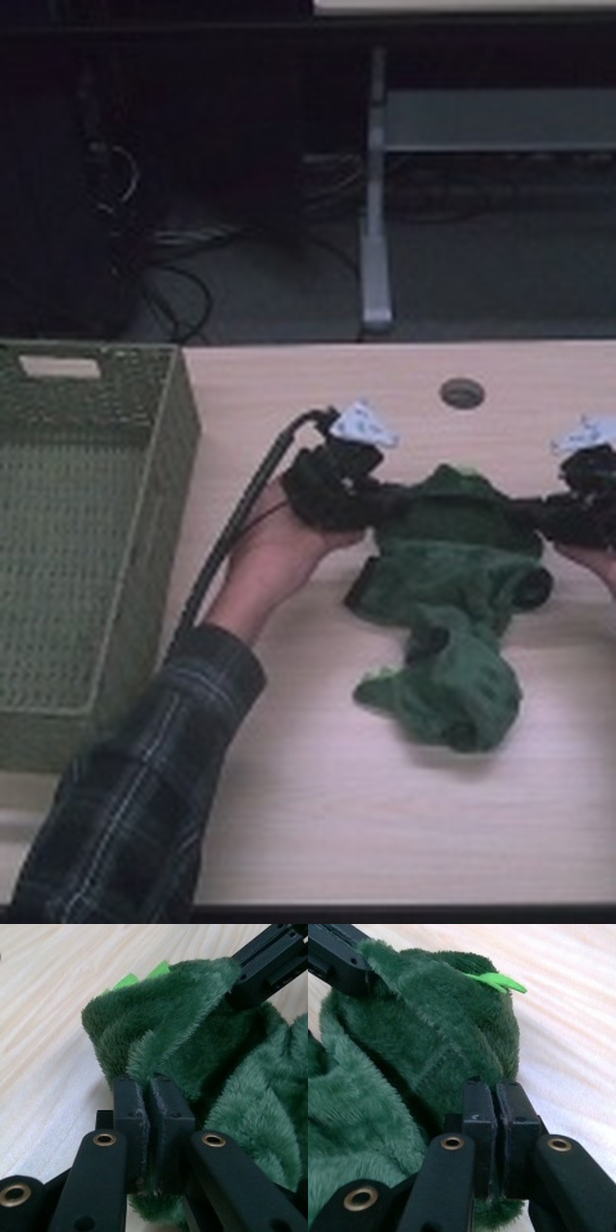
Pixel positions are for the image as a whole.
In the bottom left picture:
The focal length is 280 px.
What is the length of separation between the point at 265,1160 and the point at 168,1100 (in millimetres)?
40

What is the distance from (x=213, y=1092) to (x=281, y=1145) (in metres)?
0.06

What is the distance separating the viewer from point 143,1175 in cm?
8.1

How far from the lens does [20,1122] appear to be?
155 millimetres

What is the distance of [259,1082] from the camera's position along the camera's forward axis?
0.393 ft

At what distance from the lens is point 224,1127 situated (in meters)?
0.10

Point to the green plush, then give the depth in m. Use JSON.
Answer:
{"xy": [255, 1091], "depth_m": 0.116}

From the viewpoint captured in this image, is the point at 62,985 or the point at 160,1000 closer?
the point at 160,1000

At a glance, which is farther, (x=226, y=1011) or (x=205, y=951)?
(x=205, y=951)

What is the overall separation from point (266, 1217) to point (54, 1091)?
145mm

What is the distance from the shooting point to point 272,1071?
13.2cm

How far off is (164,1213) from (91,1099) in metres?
0.09

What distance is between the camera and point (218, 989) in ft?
0.34

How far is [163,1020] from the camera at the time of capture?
10.2cm

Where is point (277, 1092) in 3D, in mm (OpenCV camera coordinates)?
(52, 6, 127)

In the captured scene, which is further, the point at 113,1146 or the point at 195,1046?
the point at 195,1046

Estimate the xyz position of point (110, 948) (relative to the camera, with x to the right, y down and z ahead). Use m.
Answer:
(-0.040, -0.120, 0.255)

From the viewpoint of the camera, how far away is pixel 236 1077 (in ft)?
0.40
